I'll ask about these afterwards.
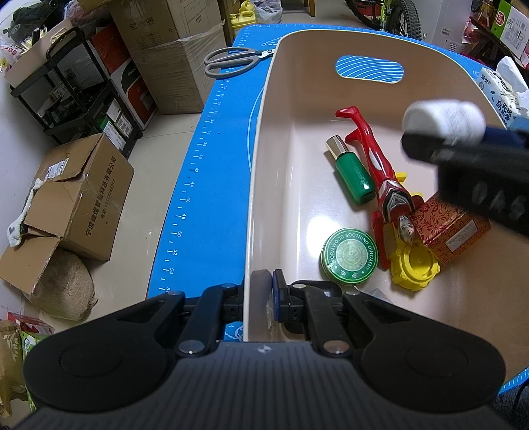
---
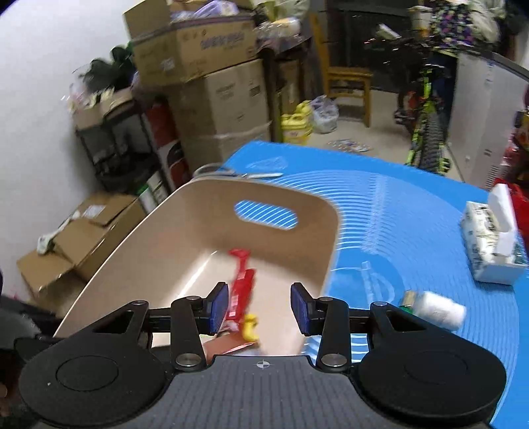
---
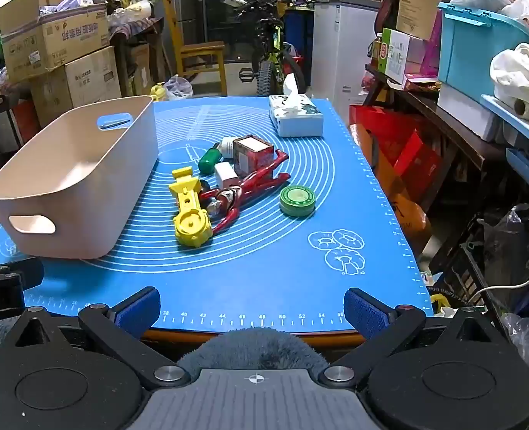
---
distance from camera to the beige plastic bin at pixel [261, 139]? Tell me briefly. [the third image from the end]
About 13.5 cm.
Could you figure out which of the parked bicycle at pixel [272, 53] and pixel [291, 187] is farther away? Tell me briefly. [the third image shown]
The parked bicycle at pixel [272, 53] sits farther back.
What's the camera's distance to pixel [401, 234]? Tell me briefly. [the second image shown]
Approximately 35.1 cm.
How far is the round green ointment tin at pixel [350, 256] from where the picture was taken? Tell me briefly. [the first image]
19.5 cm or so.
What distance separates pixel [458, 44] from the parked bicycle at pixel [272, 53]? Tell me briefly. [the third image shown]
Roughly 90.1 cm.
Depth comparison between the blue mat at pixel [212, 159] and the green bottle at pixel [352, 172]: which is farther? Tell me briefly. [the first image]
The blue mat, I'd say.
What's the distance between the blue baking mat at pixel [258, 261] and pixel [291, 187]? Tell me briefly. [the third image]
Around 12.9 cm.
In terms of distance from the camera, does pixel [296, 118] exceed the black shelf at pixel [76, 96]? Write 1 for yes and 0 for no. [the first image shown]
0
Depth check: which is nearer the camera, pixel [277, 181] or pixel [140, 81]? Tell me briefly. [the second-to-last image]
Pixel [277, 181] is nearer the lens.
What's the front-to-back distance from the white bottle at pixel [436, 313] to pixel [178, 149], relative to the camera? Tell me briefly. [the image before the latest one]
Roughly 88.2 cm.
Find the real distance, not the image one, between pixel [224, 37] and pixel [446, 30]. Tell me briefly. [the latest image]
Just about 285.3 cm.
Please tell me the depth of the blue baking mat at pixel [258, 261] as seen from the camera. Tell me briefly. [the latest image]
It's 33.3 cm away.
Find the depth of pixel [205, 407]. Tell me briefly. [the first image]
It's roughly 3.8 cm from the lens.
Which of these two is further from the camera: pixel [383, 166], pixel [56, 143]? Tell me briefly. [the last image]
Looks like pixel [383, 166].
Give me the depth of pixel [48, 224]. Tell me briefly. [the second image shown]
87.2 cm or so.
